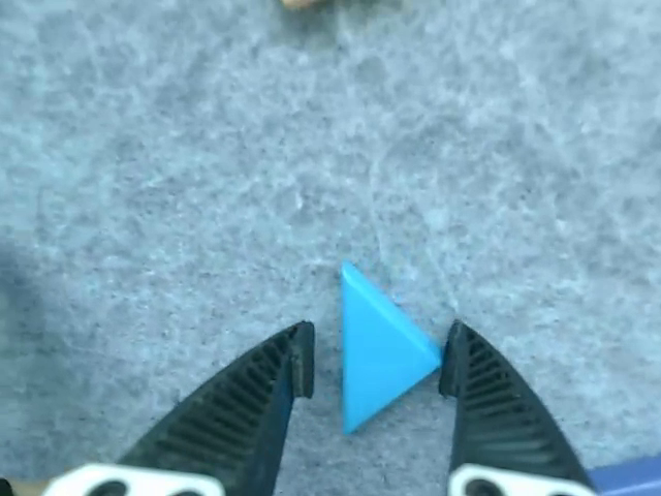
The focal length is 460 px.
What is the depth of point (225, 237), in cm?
12.0
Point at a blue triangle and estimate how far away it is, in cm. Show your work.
Location: (374, 352)
Edge pixels: (343, 347), (439, 346)
Apparent span = √((439 − 343)² + (347 − 346)²) = 96 px
Real span ≈ 2.4 cm
Distance from the camera = focal length × real span ÷ apparent span = 460 × 2.4 ÷ 96 = 11.5 cm
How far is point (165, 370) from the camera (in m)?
0.135
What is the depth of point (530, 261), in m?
0.110
